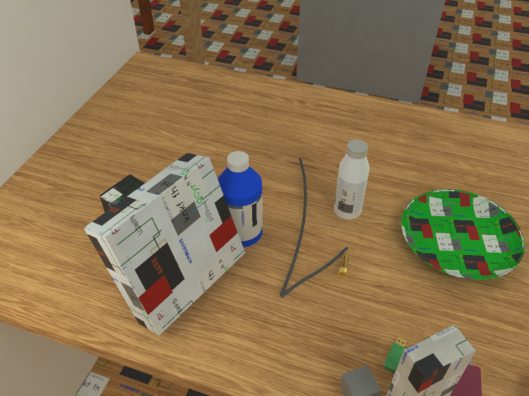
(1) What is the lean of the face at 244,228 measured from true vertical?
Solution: 0°
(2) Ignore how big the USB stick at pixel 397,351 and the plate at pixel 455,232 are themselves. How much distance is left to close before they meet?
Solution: 12 cm
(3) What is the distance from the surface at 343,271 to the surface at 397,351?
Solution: 14 cm
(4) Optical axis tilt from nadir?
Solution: 44°
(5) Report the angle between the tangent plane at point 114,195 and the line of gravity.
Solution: 90°
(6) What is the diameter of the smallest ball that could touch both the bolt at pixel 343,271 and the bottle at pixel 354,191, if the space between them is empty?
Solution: 8 cm
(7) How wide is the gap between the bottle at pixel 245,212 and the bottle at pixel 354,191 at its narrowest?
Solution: 12 cm
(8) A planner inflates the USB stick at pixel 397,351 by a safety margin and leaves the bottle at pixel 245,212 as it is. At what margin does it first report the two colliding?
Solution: 25 cm
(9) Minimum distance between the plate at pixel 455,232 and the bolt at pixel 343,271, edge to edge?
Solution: 9 cm
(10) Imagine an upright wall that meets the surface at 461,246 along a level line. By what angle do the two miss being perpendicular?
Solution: 0°
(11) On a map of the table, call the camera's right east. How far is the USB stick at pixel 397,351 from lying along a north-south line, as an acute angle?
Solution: 30°
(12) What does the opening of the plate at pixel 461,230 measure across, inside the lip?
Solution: 18 cm
